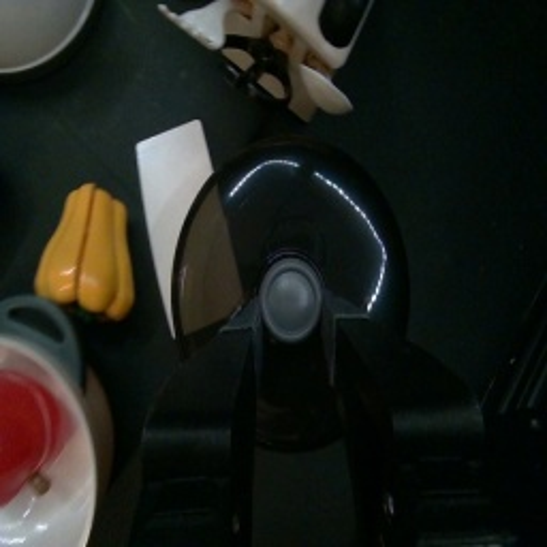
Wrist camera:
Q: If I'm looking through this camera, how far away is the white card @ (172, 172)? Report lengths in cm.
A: 22.7
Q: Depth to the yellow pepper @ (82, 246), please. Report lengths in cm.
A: 18.2
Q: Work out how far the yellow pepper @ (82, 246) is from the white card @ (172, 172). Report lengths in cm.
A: 7.0
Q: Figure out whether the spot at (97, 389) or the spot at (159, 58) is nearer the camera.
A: spot at (97, 389)
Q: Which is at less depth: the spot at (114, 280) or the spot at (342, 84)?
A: spot at (114, 280)
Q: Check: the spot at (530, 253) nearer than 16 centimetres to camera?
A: no
